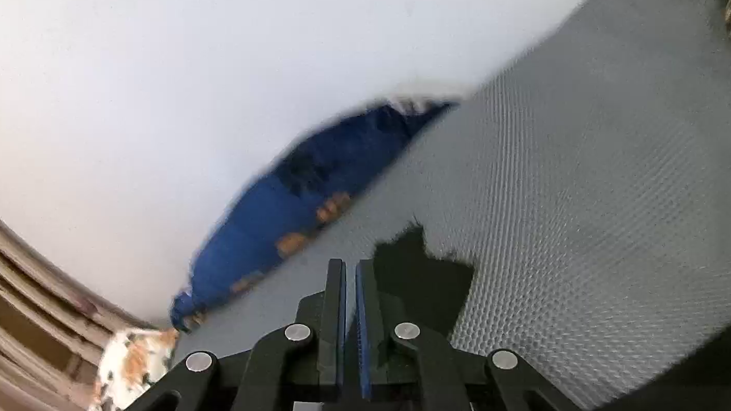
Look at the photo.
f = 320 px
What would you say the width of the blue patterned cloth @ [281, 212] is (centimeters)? 11.6 centimeters
